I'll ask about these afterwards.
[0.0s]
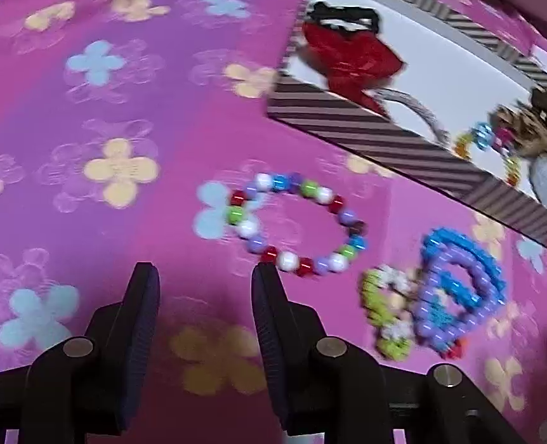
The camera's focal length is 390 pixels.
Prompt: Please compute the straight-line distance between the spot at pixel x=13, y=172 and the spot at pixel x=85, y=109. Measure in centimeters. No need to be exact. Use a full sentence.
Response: The spot at pixel x=13, y=172 and the spot at pixel x=85, y=109 are 6 centimetres apart.

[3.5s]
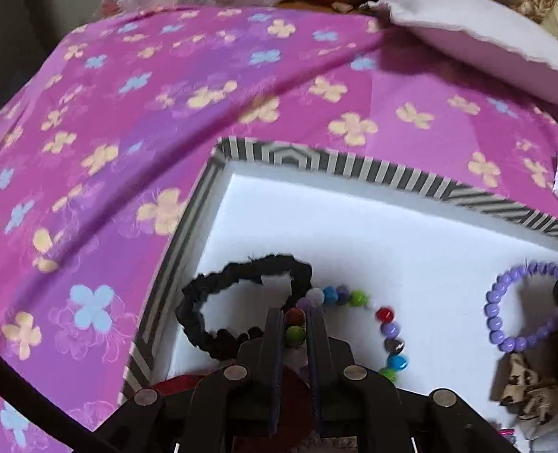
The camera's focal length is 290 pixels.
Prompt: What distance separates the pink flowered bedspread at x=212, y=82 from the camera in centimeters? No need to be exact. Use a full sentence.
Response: The camera sees the pink flowered bedspread at x=212, y=82 at a depth of 27 centimetres.

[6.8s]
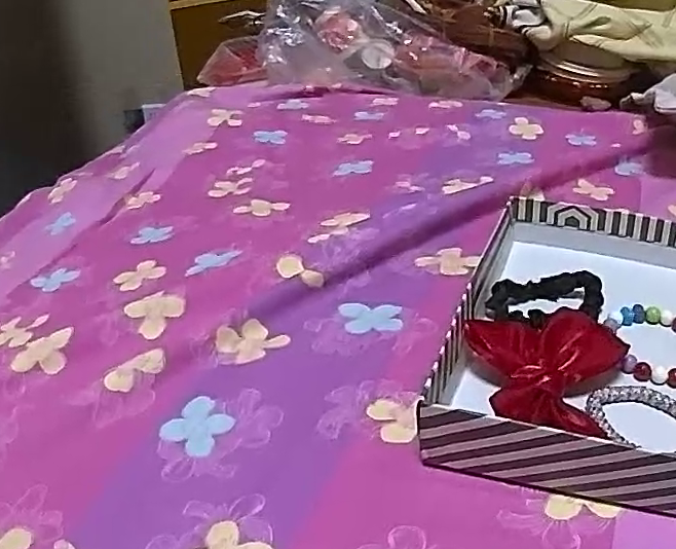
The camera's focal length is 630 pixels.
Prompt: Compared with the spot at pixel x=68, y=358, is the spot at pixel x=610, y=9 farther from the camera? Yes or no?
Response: Yes

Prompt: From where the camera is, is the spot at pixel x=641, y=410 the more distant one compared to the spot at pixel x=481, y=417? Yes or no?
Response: Yes

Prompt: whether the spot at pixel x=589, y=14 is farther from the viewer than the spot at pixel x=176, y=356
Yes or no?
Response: Yes

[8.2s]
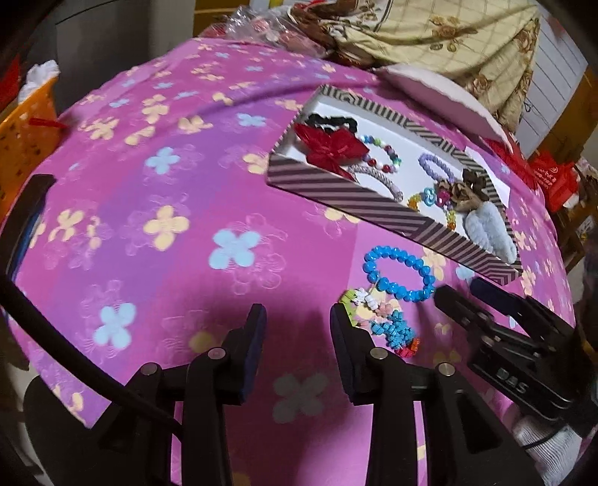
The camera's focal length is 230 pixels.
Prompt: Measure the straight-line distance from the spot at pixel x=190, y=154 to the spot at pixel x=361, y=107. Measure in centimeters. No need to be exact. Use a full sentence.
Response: The distance from the spot at pixel x=190, y=154 to the spot at pixel x=361, y=107 is 27 centimetres.

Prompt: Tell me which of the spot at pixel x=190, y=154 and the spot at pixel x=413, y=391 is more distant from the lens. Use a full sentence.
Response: Between the spot at pixel x=190, y=154 and the spot at pixel x=413, y=391, the one lying at greater depth is the spot at pixel x=190, y=154.

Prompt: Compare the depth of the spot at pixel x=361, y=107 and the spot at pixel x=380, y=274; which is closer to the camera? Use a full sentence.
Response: Checking the spot at pixel x=361, y=107 against the spot at pixel x=380, y=274, the one with less depth is the spot at pixel x=380, y=274.

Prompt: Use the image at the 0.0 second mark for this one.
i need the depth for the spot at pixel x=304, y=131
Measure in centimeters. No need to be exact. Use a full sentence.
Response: Measured from the camera, the spot at pixel x=304, y=131 is 25 centimetres away.

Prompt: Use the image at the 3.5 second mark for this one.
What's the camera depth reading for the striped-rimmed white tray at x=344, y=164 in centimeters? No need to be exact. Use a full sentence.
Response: The camera is separated from the striped-rimmed white tray at x=344, y=164 by 17 centimetres.

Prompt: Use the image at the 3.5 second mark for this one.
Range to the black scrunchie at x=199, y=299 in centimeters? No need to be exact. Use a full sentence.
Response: The black scrunchie at x=199, y=299 appears at a camera distance of 15 centimetres.

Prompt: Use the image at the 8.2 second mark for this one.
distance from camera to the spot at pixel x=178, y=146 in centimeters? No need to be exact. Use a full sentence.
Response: Looking through the camera, the spot at pixel x=178, y=146 is about 21 centimetres away.

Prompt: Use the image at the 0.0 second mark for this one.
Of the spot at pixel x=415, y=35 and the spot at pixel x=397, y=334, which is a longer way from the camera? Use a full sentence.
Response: Of the two, the spot at pixel x=415, y=35 and the spot at pixel x=397, y=334, the farther is the spot at pixel x=415, y=35.

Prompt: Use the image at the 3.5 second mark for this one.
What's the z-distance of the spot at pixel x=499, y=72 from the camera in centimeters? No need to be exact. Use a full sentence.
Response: The spot at pixel x=499, y=72 sits 26 centimetres from the camera.

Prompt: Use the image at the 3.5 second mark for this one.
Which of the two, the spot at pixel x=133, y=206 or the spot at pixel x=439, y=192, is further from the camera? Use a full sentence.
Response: Of the spot at pixel x=133, y=206 and the spot at pixel x=439, y=192, the one farther from the camera is the spot at pixel x=133, y=206.

